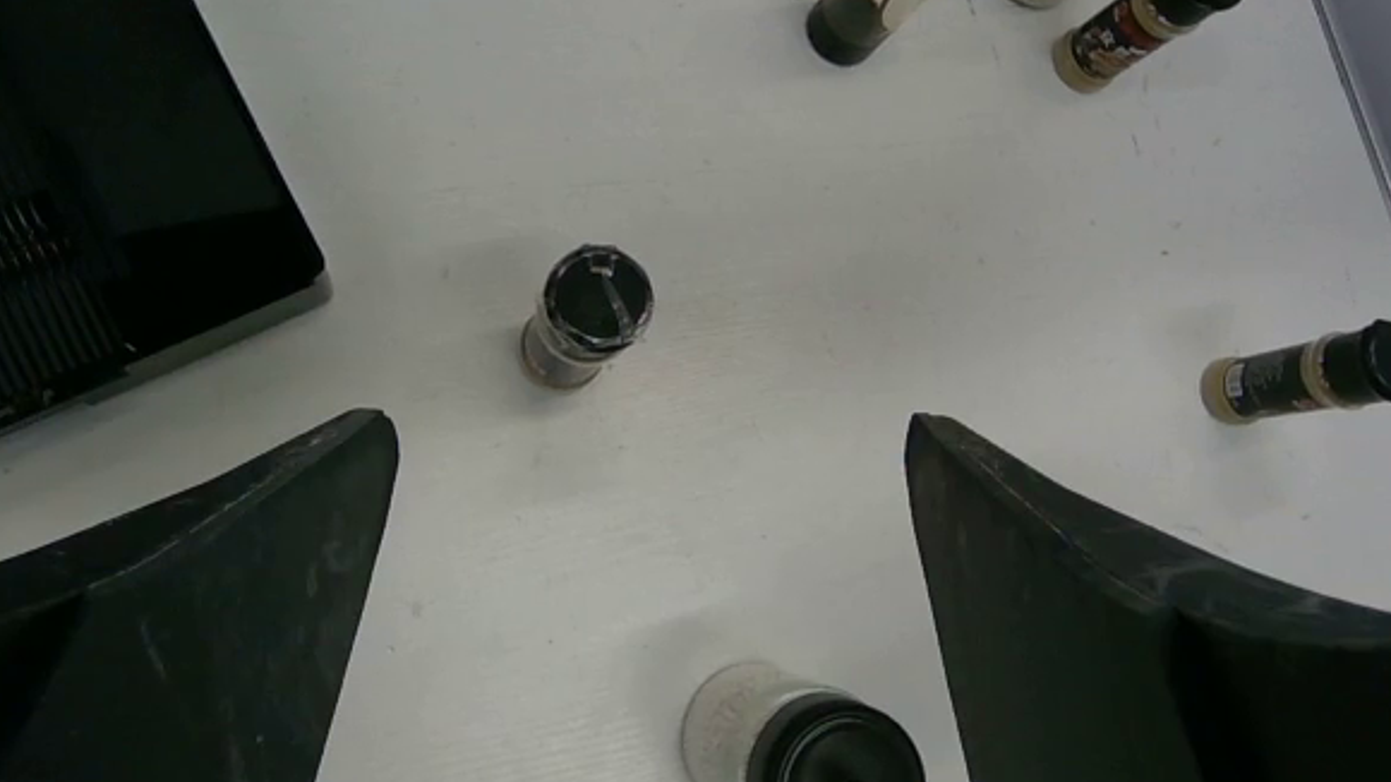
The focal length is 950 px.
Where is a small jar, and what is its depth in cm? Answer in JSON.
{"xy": [1377, 365], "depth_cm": 45.0}
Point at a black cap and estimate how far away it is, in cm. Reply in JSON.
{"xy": [833, 776], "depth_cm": 33.0}
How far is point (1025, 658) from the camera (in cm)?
9.8
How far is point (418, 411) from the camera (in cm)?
42.5
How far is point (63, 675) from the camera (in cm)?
7.2
